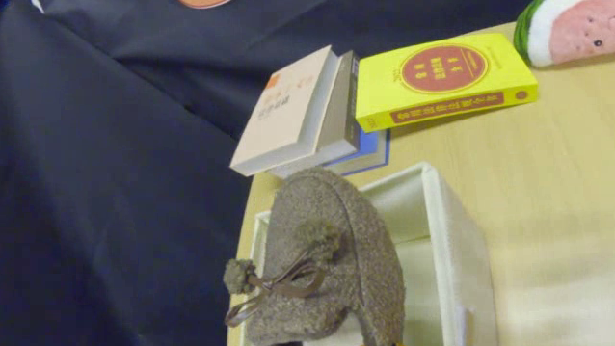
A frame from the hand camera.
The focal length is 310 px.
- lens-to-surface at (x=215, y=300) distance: 89.3 centimetres.
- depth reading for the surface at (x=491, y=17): 56.1 centimetres.
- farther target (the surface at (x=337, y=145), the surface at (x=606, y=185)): The surface at (x=337, y=145).
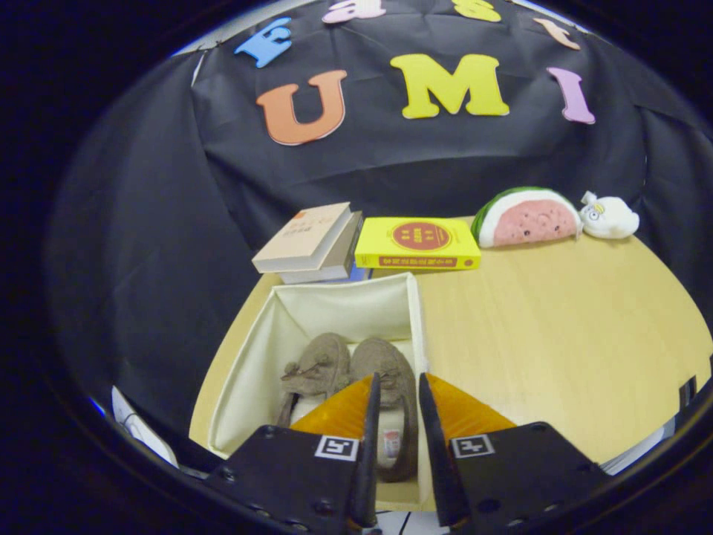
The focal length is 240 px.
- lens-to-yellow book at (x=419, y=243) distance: 50.6 centimetres.
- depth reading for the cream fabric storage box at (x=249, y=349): 23.2 centimetres.
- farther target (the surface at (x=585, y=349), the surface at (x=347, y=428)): The surface at (x=585, y=349).
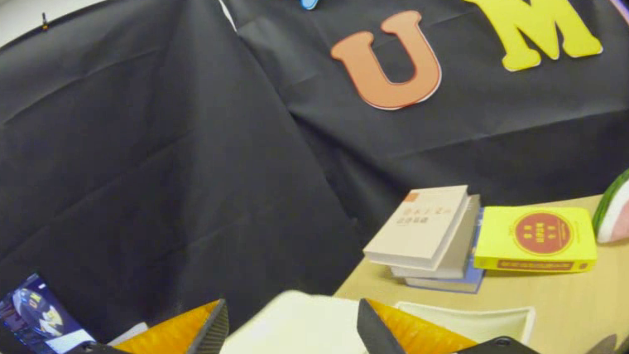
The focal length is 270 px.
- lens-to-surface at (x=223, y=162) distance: 85.5 centimetres.
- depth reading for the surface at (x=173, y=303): 68.0 centimetres.
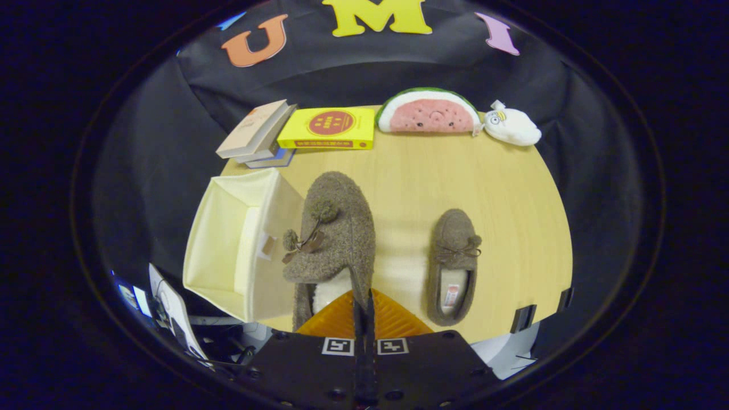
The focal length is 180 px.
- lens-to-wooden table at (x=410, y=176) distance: 41.9 centimetres.
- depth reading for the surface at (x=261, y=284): 19.5 centimetres.
